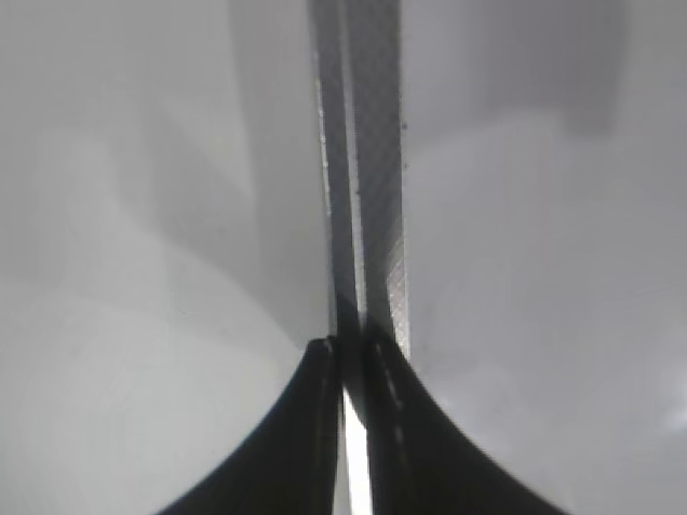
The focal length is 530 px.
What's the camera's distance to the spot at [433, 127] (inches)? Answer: About 4.5 in.
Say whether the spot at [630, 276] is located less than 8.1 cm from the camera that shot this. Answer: no
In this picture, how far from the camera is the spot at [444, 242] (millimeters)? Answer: It's 125 mm away.
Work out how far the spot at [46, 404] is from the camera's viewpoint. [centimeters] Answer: I'd say 14.4 cm.
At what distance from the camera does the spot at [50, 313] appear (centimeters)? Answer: Approximately 13.5 cm.
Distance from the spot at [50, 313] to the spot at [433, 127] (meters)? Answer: It's about 0.104 m.
